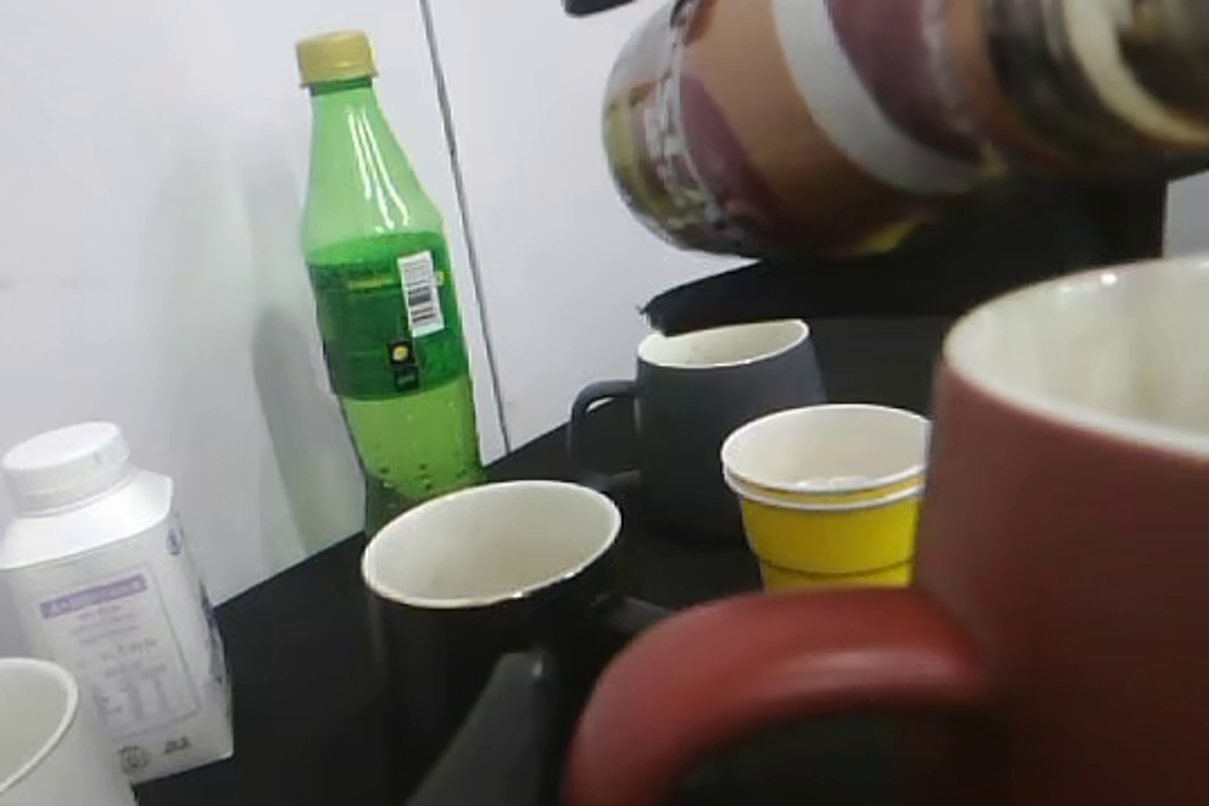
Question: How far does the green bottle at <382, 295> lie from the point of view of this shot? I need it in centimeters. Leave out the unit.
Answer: 44.8

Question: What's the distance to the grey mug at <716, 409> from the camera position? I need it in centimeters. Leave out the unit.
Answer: 46.5

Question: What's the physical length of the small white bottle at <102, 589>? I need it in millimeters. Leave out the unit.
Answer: 125

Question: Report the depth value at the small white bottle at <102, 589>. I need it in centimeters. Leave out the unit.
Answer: 36.3

